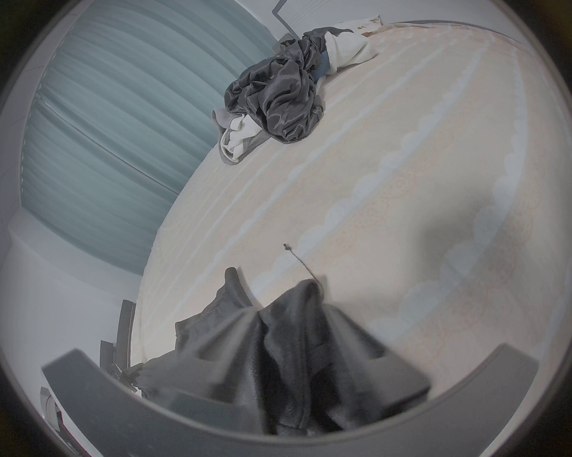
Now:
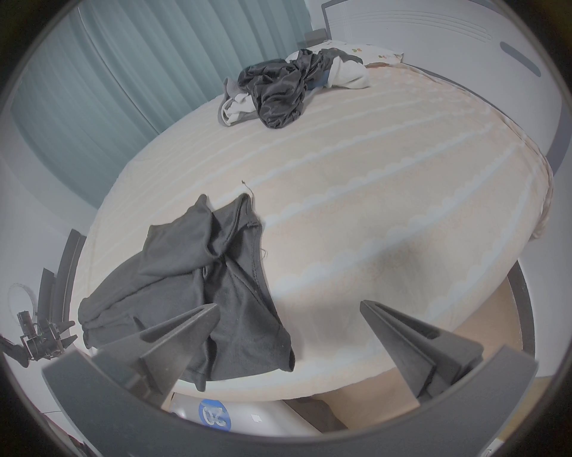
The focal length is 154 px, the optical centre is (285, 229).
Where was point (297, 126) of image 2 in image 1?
[330, 124]
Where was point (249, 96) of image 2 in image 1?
[247, 117]
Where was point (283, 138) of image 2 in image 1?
[320, 147]
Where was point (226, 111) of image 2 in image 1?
[227, 146]
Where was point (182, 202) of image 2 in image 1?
[207, 288]
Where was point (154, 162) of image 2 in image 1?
[176, 228]
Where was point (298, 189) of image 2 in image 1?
[415, 241]
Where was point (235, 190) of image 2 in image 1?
[276, 265]
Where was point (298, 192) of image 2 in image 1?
[418, 248]
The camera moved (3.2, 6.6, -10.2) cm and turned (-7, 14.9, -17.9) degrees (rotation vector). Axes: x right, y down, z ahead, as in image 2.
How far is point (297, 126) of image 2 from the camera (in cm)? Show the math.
Match in image 1: (330, 124)
Lens distortion: too large to triangulate
Estimated depth ≈ 26.9 cm
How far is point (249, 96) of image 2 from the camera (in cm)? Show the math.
Match in image 1: (247, 117)
Lens distortion: too large to triangulate
Estimated depth ≈ 30.6 cm
